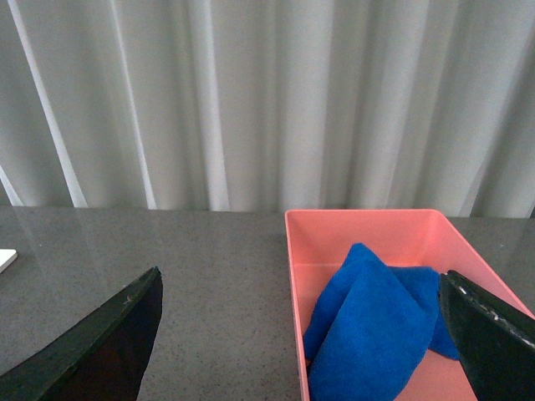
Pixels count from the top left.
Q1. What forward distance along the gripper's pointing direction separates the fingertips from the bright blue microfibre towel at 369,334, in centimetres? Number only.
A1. 15.0

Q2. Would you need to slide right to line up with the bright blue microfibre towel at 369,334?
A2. yes

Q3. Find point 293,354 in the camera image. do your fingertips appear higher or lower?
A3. higher

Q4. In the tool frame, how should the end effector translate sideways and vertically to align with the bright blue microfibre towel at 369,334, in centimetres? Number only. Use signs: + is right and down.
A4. 9.5, 21.4

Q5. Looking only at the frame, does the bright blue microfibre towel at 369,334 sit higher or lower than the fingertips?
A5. lower

